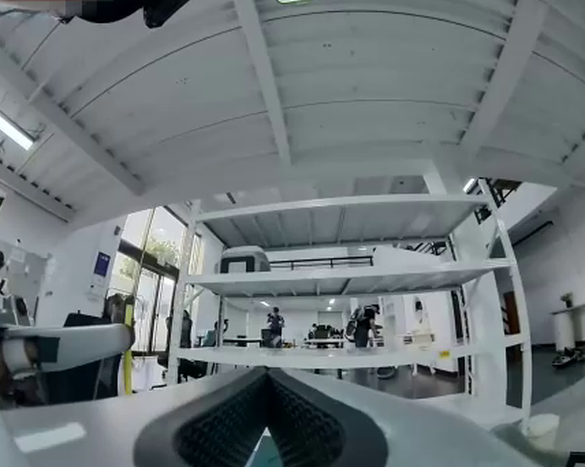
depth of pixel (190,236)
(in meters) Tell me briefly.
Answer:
1.18 m or so.
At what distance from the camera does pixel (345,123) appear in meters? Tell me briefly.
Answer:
Estimated at 1.81 m.
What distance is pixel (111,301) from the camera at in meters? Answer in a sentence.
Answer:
It's 3.13 m away.
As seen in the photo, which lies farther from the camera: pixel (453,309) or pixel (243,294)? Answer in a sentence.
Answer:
It's pixel (453,309).
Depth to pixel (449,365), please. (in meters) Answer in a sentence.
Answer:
Pixel (449,365) sits about 2.53 m away.
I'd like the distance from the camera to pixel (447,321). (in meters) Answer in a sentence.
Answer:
It's 2.74 m away.
